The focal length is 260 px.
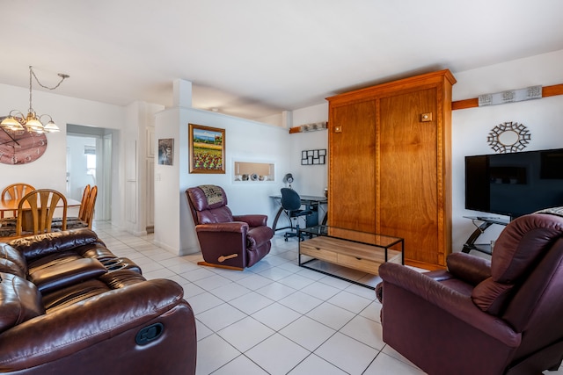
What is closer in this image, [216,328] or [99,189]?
[216,328]

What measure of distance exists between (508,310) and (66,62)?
4.75 m

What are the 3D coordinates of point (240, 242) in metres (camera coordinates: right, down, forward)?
(-0.50, 0.67, 3.12)

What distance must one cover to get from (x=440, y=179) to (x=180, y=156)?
3547 millimetres

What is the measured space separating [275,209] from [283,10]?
380cm

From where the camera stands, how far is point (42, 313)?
1052mm

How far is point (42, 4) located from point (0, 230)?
240 cm

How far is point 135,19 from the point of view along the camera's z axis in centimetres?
233

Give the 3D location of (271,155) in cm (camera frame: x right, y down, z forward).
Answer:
(-21, -65, 527)

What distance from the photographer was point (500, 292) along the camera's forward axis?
1152 mm

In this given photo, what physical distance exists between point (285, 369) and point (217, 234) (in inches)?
74.6

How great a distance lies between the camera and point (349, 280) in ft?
9.62

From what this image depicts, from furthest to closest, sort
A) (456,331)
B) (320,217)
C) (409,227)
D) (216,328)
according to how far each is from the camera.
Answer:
(320,217) > (409,227) > (216,328) > (456,331)

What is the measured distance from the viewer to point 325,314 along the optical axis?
221 cm

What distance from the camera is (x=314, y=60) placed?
3195 millimetres

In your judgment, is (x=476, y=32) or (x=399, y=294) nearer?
(x=399, y=294)

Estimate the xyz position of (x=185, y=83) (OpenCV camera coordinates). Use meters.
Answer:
(-1.42, -1.54, 3.80)

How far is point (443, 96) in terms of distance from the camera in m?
3.24

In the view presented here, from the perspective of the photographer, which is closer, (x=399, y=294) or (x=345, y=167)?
(x=399, y=294)

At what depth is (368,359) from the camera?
167 centimetres

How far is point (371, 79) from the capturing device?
12.5 feet

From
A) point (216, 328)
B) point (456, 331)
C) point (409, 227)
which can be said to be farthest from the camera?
point (409, 227)

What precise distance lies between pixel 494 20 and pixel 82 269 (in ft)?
13.0
